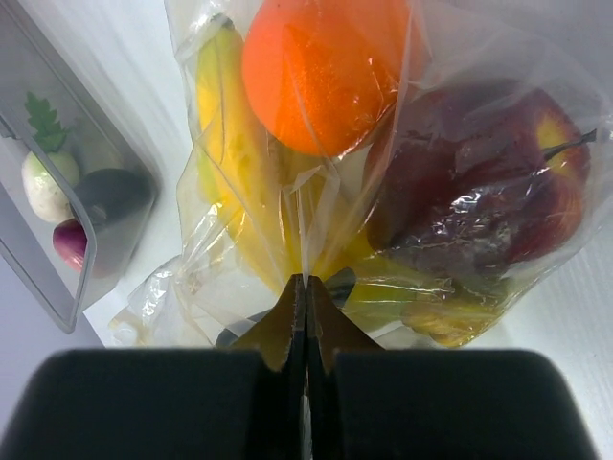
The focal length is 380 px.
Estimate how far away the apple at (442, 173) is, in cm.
16.7
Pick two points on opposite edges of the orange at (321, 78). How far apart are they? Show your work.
Real size ≈ 8.2 cm
Opposite edges: (243, 78), (418, 78)
Size in pixels = 418 - 243 = 175 px
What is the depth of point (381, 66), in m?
0.162
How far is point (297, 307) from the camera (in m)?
0.106
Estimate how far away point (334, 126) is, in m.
0.162
